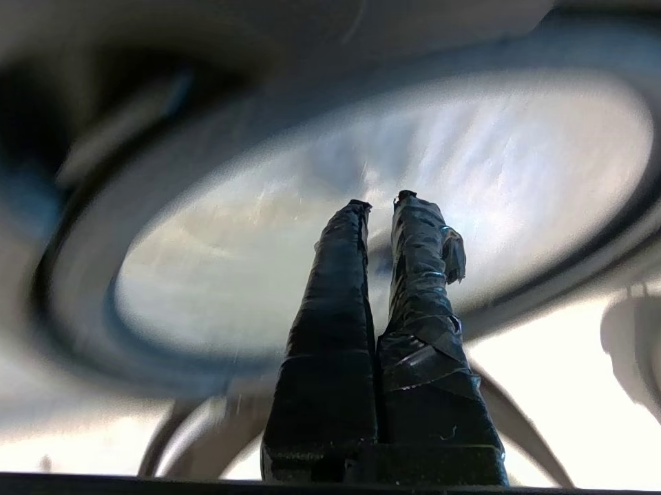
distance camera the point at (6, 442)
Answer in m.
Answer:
Roughly 0.401 meters.
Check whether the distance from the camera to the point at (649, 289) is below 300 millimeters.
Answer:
no
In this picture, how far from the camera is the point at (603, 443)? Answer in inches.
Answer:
Depth: 19.1 inches.
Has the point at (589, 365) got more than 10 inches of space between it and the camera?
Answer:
yes
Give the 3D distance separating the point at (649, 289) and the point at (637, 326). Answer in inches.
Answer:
2.2 inches or so.
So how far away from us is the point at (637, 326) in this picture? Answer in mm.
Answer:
Maybe 607 millimeters.
